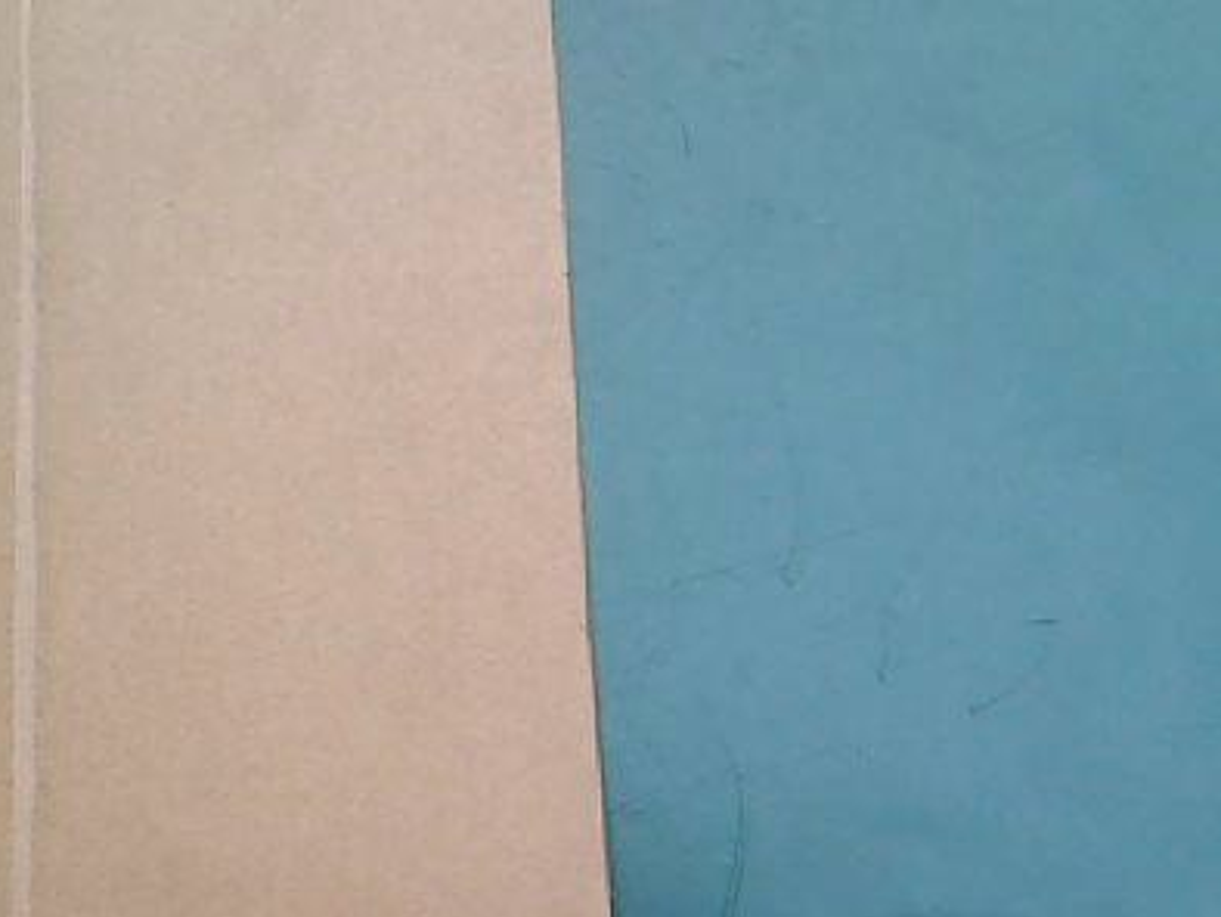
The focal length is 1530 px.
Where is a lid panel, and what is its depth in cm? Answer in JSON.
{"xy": [106, 469], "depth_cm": 27.5}
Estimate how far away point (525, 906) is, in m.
0.252
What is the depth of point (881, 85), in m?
0.274
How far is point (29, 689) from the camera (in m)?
0.268
